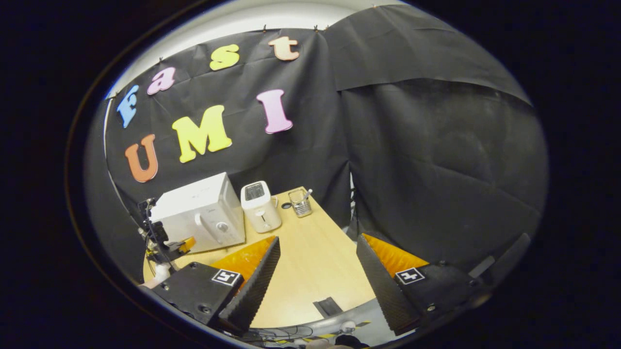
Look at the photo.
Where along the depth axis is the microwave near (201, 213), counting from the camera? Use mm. approximately 408mm
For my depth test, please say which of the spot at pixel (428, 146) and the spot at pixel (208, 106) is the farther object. the spot at pixel (208, 106)
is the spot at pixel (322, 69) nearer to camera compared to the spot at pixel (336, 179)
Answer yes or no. yes
